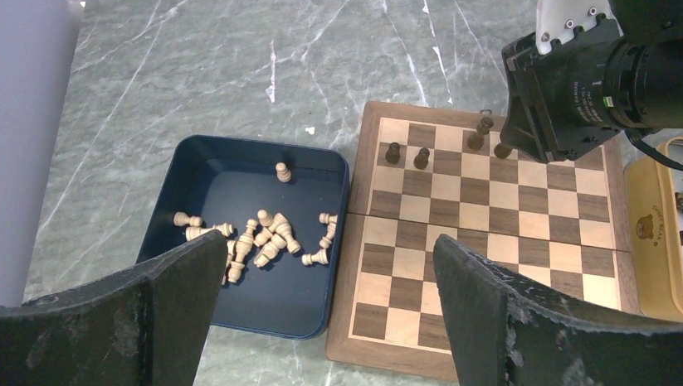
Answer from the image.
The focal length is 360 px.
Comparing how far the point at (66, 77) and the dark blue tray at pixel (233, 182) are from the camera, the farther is the point at (66, 77).
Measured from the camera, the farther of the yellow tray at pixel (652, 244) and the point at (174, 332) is the yellow tray at pixel (652, 244).
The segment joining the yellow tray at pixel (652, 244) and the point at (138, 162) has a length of 0.57 m.
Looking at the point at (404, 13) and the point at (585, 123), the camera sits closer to the point at (585, 123).
